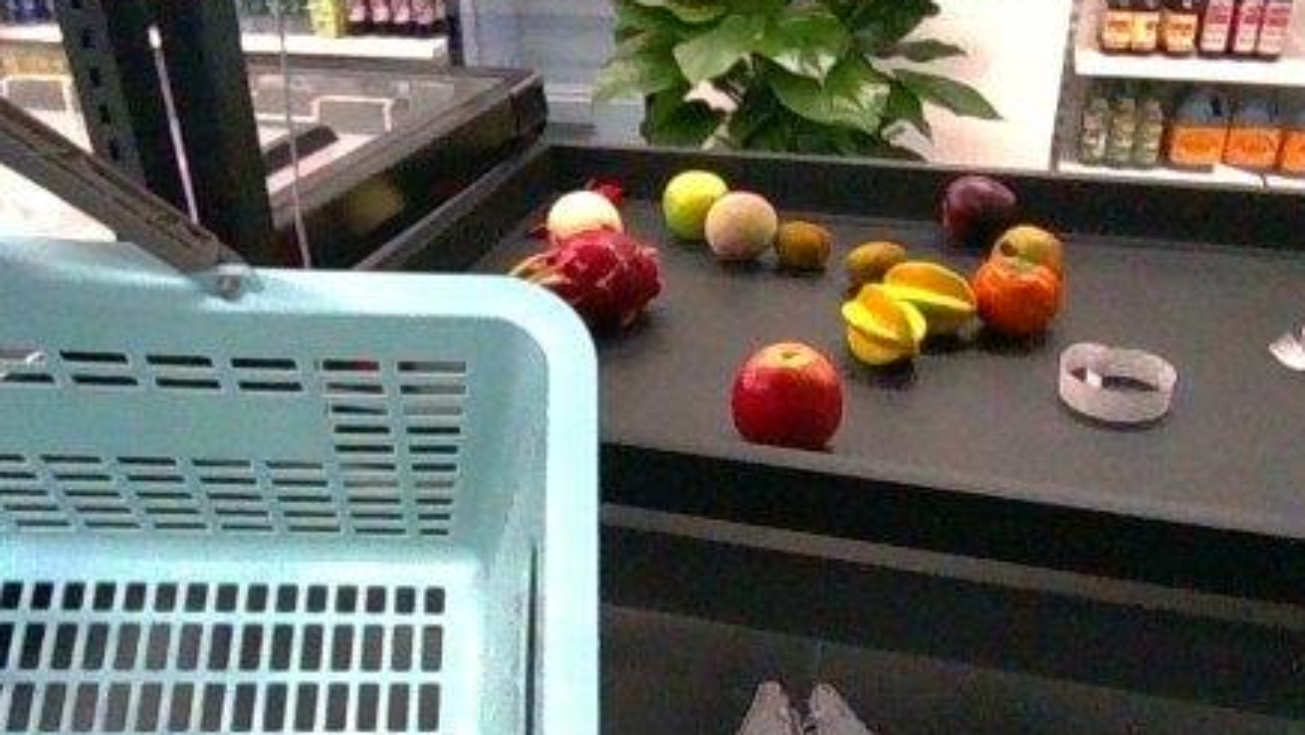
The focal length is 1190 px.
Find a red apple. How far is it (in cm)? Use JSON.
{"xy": [783, 401], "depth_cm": 97.7}
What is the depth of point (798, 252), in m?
1.315
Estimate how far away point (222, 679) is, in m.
0.533
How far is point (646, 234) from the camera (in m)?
1.424
